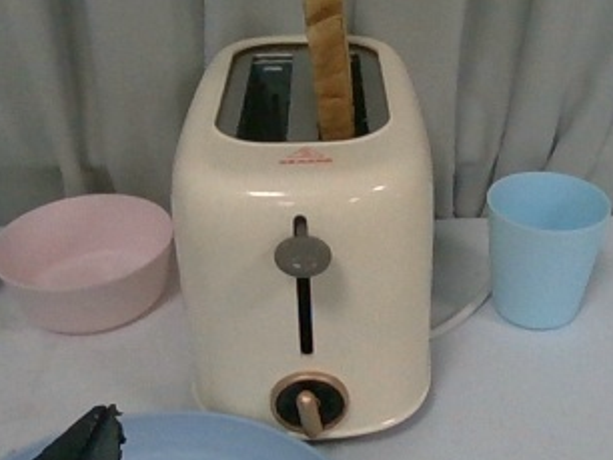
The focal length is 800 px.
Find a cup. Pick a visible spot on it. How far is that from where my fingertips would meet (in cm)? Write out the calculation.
Where the fingertips would meet: pixel (412, 410), depth ≈ 10.0 cm
Cup: pixel (547, 249), depth ≈ 47.8 cm
Ahead = object depth - fingertip depth = 47.8 - 10.0 = 37.8 cm
Right of the fingertips ≈ 11.1 cm
Down from the fingertips ≈ -1.2 cm
Straight-line distance = √(ahead² + right² + down²) = √(37.8² + 11.1² + (-1.2)²) = 39.4 cm
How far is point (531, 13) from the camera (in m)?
0.533
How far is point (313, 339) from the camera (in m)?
0.389
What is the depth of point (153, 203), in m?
0.607
